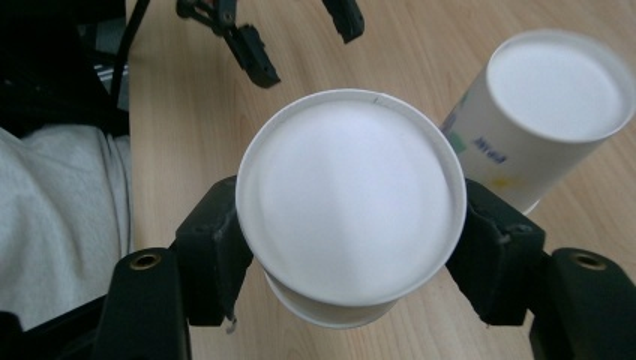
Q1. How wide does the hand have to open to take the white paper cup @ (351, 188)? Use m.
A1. 0.05m

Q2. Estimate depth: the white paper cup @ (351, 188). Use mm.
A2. 79mm

